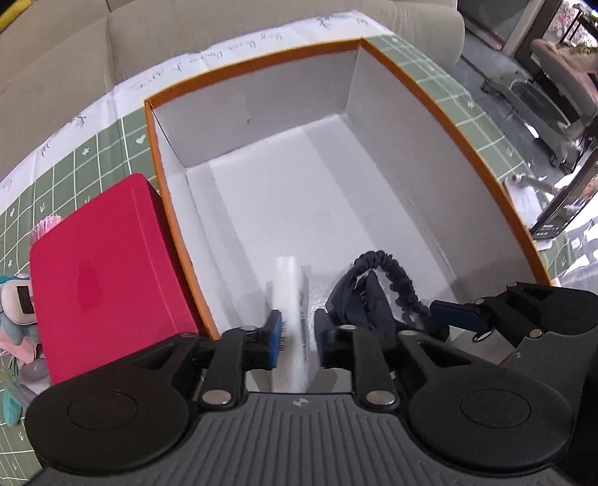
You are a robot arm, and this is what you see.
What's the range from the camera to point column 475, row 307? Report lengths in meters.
I'd say 0.156 m.
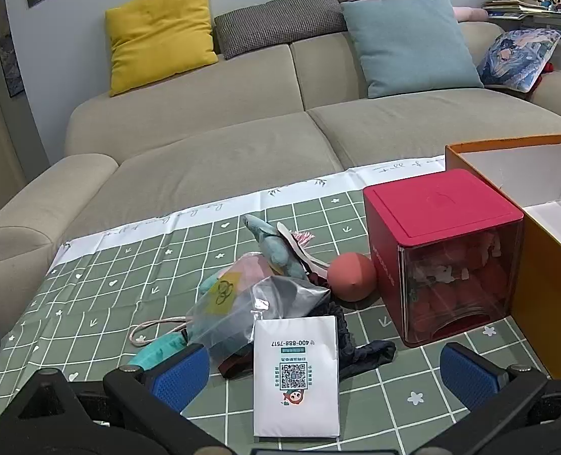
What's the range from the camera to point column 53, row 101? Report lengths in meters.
I'd say 1.435 m.
